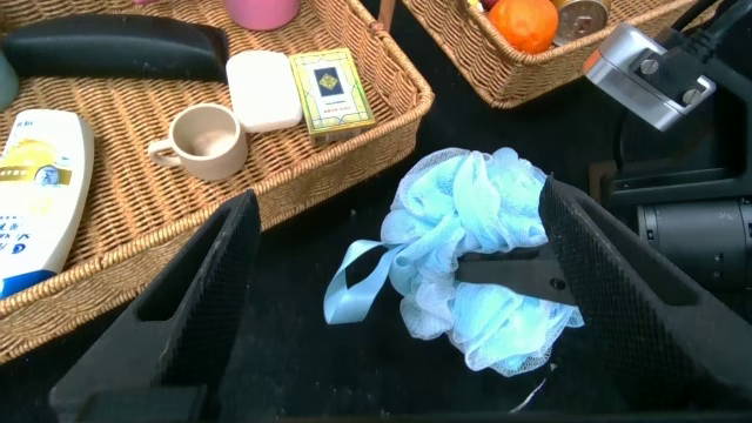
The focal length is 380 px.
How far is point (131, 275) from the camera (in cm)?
26.6
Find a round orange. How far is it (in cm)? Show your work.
Pixel: (523, 18)
Edge pixels: (495, 27), (557, 27)
Size in the image = 557 − 495 = 62 px
Real size ≈ 6.1 cm
Distance = focal length × real size / size in the image = 380 × 6.1 / 62 = 37.4 cm
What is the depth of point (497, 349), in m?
0.208
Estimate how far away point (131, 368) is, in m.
0.065
